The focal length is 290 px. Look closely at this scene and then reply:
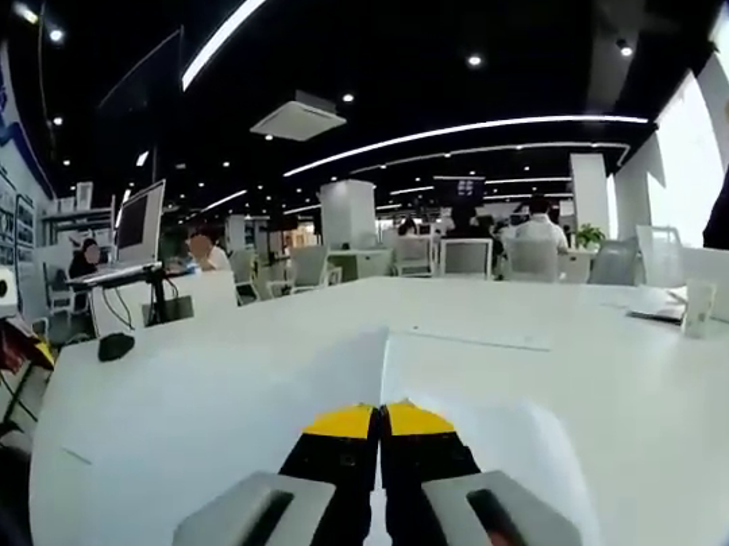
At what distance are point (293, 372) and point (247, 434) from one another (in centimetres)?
13.6

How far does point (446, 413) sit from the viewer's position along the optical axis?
0.234m

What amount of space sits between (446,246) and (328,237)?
12.166 ft

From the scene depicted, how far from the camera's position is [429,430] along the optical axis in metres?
0.081

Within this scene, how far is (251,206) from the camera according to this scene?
5200 mm

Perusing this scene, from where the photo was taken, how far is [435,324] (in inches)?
20.07

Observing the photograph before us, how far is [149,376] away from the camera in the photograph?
0.299 m

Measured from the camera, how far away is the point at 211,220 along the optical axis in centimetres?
535.0

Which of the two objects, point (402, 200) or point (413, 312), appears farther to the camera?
point (402, 200)

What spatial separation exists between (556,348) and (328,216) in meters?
5.488

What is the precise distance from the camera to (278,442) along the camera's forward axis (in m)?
0.201

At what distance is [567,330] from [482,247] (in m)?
1.850

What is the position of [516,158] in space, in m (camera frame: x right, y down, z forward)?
(3.106, -2.396, 4.918)

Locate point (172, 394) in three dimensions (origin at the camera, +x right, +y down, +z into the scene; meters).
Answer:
(-0.236, 0.145, 0.263)

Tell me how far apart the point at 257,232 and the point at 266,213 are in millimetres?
410

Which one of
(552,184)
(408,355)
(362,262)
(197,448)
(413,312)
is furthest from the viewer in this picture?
(552,184)

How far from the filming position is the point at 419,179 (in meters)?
5.684

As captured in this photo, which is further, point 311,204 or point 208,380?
point 311,204

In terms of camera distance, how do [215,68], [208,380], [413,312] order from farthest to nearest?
[215,68] → [413,312] → [208,380]

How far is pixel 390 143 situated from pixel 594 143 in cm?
384.8

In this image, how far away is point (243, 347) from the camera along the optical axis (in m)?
0.439

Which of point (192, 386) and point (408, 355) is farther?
point (408, 355)

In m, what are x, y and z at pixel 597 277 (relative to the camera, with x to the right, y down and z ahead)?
(1.271, 0.017, 1.170)
